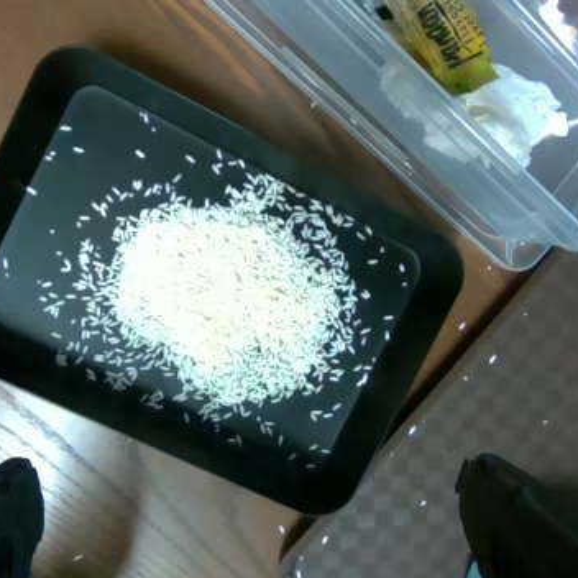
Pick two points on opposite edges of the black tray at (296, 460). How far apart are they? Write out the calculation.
True span ≈ 19.9 cm
Edges: (121, 431), (265, 143)
Span in pixels = √((265 − 121)² + (431 − 143)²) = 322 px
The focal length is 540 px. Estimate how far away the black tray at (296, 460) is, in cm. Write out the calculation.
Depth = focal length × true span / span in pixels = 540 × 19.9 / 322 = 33.4 cm
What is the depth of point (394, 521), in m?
0.367
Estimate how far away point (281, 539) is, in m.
0.365
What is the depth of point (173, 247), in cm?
33.8
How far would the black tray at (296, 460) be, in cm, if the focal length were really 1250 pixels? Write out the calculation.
Depth = focal length × true span / span in pixels = 1250 × 19.9 / 322 = 77.3 cm
